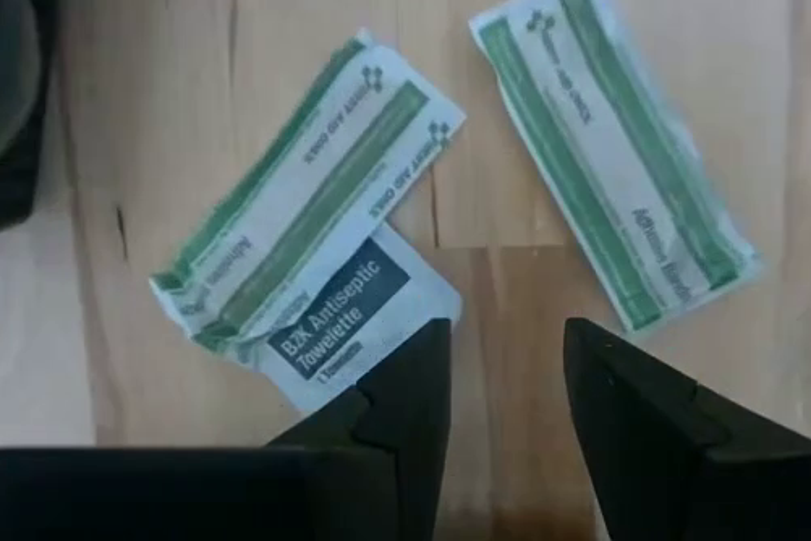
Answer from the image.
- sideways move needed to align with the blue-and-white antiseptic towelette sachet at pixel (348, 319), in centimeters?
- 3.8 cm to the left, approximately.
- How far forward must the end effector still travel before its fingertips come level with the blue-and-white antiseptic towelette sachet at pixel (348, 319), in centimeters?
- Around 1.8 cm forward.
